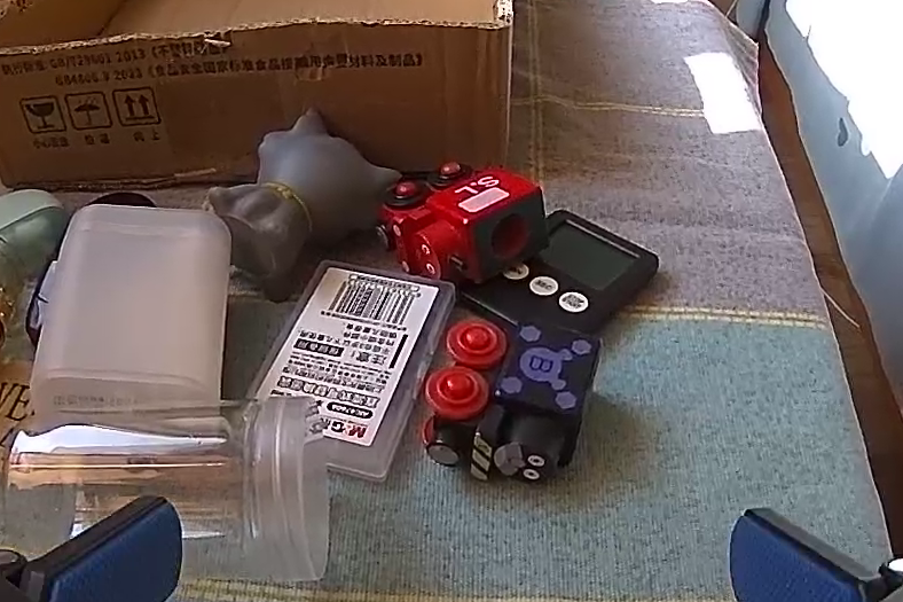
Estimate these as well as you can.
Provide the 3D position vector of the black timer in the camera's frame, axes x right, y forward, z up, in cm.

[4.4, 33.4, 1.5]

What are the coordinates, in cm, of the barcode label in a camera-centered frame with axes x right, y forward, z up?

[-3.5, 29.9, -1.6]

